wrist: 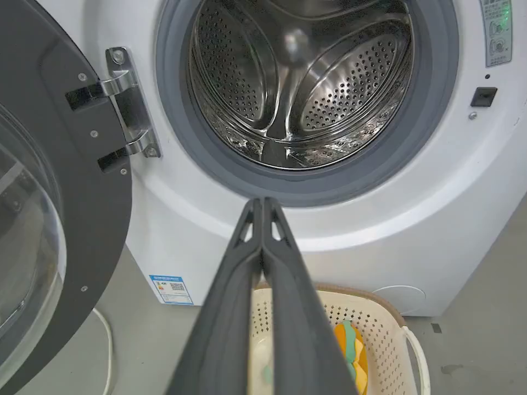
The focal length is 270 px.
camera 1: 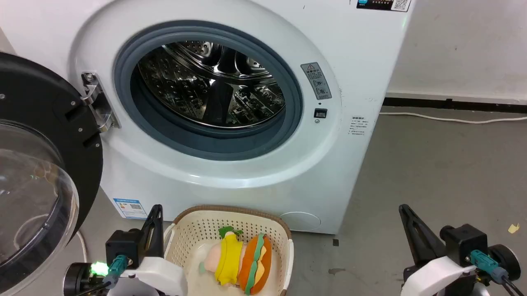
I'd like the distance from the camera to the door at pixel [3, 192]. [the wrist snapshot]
The door at pixel [3, 192] sits about 9.9in away.
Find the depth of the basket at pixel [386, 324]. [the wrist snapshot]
The camera is 17.8in from the basket at pixel [386, 324].
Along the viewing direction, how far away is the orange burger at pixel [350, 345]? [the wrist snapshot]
Approximately 17.9in.
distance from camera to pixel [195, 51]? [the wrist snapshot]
14.0in, roughly.
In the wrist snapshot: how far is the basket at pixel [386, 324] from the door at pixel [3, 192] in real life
About 21.7in apart.
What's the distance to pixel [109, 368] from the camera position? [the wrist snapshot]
It's about 20.8in away.
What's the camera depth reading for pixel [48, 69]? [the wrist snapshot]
10.1in from the camera.
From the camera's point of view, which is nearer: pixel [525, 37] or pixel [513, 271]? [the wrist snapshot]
The nearer one is pixel [525, 37].
